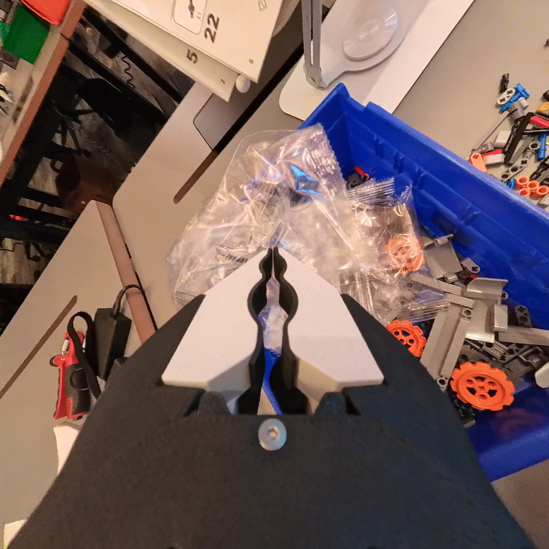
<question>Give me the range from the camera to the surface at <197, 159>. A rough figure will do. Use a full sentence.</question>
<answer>Relative to the camera, the surface at <197, 159> sits at a depth of 0.42 metres.</answer>
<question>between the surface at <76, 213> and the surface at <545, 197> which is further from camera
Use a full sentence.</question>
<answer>Seen from the camera, of the surface at <76, 213> and the surface at <545, 197> the further one is the surface at <76, 213>.</answer>
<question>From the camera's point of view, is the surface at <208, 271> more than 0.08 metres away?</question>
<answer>yes</answer>
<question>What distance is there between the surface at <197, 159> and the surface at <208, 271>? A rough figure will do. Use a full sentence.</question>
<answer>The actual distance between the surface at <197, 159> and the surface at <208, 271> is close to 0.34 metres.</answer>
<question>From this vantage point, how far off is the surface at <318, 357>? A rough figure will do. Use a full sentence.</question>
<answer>Seen from the camera, the surface at <318, 357> lies at a depth of 0.07 metres.</answer>
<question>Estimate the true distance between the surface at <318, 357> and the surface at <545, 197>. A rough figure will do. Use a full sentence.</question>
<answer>The vector from the surface at <318, 357> to the surface at <545, 197> has a length of 0.27 metres.</answer>
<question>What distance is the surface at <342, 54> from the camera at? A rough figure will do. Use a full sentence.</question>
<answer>From the viewpoint of this photo, the surface at <342, 54> is 0.30 metres away.</answer>
